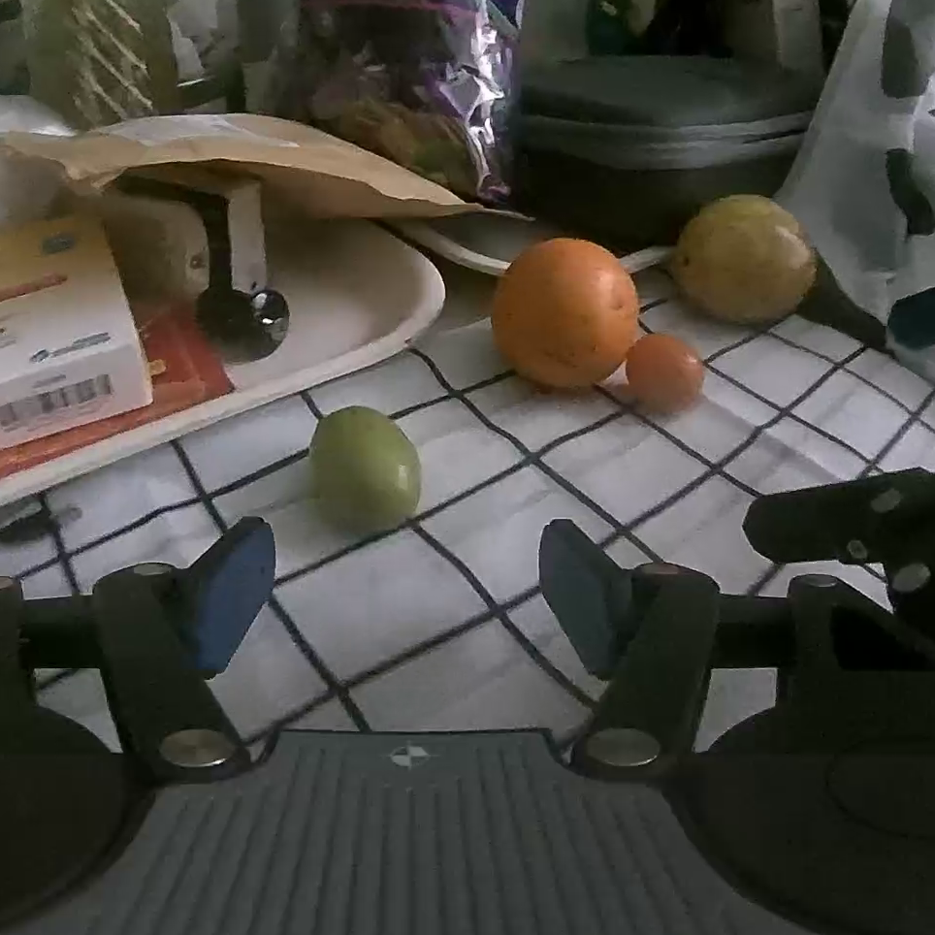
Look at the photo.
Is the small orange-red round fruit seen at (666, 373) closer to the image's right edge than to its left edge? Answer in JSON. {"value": "yes"}
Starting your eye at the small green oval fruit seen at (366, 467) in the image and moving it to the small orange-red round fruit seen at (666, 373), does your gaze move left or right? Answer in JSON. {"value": "right"}
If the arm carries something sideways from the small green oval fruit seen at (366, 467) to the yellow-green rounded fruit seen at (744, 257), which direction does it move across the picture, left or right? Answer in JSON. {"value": "right"}
